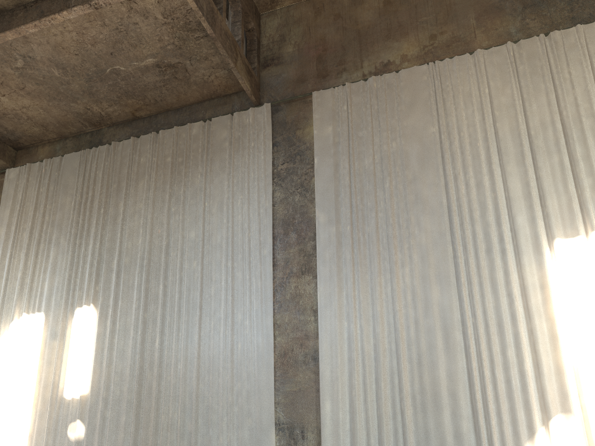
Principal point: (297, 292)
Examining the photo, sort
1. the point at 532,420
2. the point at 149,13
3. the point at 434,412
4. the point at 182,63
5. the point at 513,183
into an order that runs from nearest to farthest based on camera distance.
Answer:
the point at 532,420
the point at 434,412
the point at 513,183
the point at 149,13
the point at 182,63

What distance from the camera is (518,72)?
383 inches

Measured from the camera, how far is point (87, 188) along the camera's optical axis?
495 inches

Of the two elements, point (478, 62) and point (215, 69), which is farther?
point (215, 69)

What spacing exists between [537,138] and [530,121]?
392 millimetres

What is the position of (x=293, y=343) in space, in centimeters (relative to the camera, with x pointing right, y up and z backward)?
(-7, -98, -976)

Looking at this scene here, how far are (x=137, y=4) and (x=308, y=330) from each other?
7.04m

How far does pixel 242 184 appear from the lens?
11061 millimetres

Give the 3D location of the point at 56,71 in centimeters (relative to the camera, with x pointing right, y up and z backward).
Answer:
(-536, 491, -1137)

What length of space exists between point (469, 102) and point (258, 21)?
18.9 feet

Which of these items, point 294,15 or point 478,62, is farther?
point 294,15

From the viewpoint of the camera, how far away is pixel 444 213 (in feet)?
30.8

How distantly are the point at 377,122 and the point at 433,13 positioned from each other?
290cm

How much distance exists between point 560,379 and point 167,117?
10393mm

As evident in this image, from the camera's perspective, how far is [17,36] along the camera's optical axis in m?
9.74

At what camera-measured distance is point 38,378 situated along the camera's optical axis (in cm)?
1131

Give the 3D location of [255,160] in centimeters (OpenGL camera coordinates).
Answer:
(-91, 287, -1115)

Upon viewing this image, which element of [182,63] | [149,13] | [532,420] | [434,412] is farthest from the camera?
[182,63]

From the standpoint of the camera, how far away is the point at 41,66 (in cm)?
1121

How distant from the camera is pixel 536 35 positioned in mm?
10038

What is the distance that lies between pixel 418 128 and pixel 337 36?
3.39m

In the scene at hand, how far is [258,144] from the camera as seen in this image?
1127 centimetres

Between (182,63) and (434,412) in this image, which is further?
(182,63)
